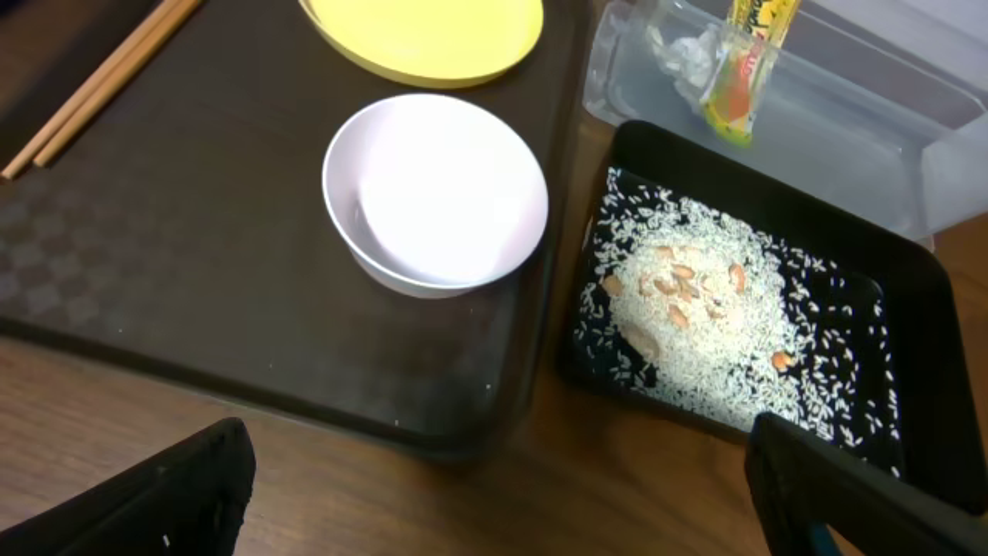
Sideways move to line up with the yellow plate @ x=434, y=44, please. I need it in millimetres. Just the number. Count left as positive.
+42
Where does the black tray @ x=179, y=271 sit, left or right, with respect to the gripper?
left
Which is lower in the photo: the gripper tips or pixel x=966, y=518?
pixel x=966, y=518
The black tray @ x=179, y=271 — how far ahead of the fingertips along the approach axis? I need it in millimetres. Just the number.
163
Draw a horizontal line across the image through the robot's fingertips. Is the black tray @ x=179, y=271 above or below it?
above
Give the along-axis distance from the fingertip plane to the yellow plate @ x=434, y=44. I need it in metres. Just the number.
0.331
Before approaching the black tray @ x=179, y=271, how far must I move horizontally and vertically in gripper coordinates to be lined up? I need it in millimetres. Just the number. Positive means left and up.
[+162, -34]
